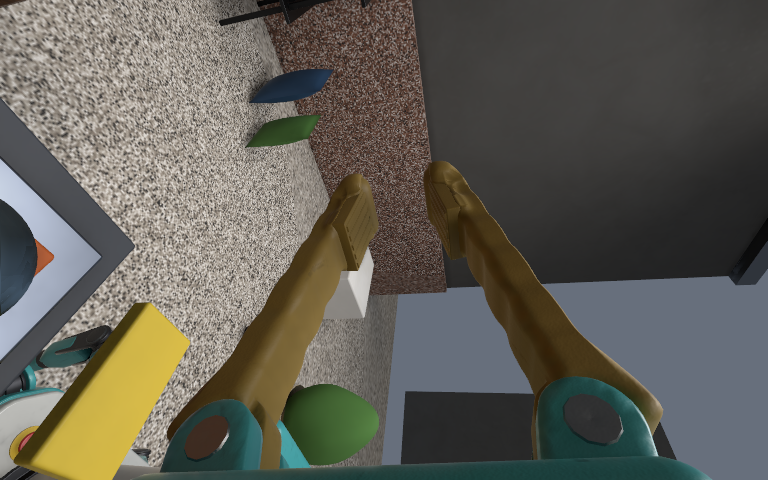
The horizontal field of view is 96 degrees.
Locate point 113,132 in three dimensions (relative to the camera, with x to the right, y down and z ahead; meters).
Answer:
(-0.880, -0.350, 1.137)

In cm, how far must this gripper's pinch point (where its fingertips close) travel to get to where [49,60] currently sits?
131.6

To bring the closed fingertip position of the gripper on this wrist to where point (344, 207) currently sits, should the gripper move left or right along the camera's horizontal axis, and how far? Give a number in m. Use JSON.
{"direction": "left", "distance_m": 0.025}

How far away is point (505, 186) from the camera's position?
111.01 inches

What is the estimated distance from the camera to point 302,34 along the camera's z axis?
7.122 feet

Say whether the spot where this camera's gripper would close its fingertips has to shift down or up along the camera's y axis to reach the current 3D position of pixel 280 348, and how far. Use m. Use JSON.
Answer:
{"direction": "down", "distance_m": 0.052}

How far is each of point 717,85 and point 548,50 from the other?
3.547 feet

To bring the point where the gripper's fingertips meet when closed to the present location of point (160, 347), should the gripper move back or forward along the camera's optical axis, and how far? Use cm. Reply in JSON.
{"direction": "forward", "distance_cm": 3.6}

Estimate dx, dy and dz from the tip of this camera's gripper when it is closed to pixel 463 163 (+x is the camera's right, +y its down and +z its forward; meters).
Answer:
(0.611, -0.574, 2.545)

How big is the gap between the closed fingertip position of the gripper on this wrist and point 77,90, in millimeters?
1326

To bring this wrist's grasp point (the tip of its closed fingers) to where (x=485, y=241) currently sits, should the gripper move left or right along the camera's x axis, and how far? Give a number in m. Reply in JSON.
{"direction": "right", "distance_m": 0.026}

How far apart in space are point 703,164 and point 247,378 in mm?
3421

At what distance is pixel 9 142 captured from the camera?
0.519 feet

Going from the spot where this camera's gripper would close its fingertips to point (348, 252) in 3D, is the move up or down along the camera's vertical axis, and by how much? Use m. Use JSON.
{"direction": "down", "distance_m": 0.026}

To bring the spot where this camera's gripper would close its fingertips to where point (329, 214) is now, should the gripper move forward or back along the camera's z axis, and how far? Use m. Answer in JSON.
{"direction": "back", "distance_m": 0.025}

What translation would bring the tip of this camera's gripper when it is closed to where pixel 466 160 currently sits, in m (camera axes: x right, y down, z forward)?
(0.629, -0.593, 2.525)

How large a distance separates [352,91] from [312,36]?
1.311 ft

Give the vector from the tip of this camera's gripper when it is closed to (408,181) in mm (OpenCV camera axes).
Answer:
(189, -450, 2641)

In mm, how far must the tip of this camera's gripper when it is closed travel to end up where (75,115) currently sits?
1294

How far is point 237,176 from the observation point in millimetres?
1768
